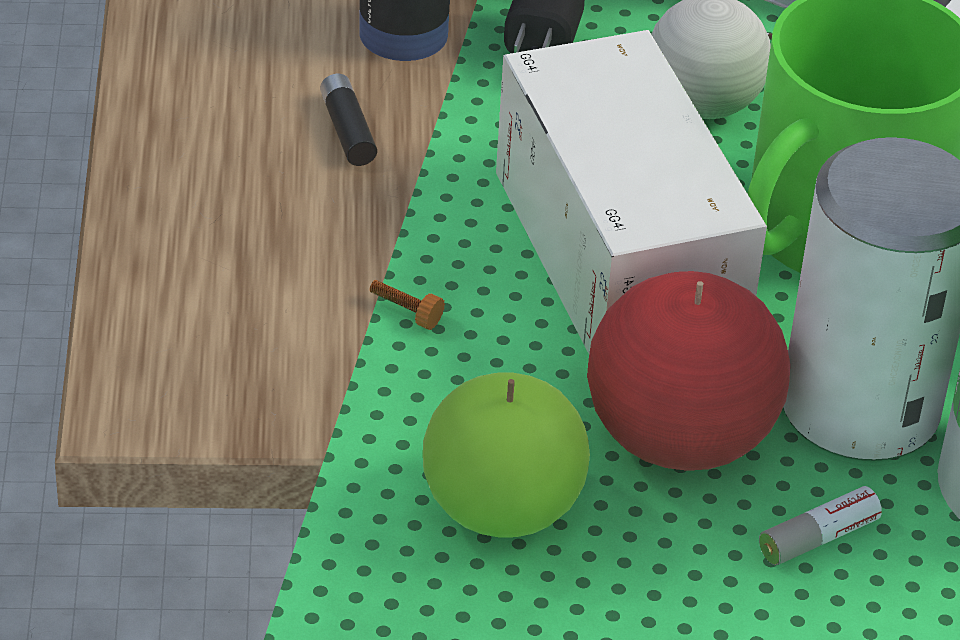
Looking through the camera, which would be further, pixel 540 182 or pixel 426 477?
pixel 540 182

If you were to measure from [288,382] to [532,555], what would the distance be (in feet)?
0.444

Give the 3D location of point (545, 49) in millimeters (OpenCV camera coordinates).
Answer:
(28, -117, 1225)

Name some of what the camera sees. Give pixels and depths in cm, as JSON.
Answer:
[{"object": "plug", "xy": [541, 23], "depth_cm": 130.9}, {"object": "box", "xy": [618, 174], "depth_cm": 116.7}]

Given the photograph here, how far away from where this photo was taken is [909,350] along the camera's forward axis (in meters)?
1.102

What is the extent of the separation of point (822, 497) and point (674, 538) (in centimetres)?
6.5

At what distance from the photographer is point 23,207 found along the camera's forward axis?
260.5cm

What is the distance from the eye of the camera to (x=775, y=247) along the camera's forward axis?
1.201 metres

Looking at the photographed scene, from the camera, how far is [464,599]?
1.086 m

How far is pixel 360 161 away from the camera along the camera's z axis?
126.7 centimetres

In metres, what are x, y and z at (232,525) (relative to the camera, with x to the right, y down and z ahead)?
(-0.204, 0.169, 2.331)

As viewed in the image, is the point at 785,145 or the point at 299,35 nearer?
the point at 785,145

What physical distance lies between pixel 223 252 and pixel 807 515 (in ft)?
0.938

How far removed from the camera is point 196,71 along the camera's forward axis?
1.313 metres

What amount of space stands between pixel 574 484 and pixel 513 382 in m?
0.047

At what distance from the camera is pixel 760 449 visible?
1151 millimetres

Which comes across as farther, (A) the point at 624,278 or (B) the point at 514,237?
(B) the point at 514,237

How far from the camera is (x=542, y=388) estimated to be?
3.578ft
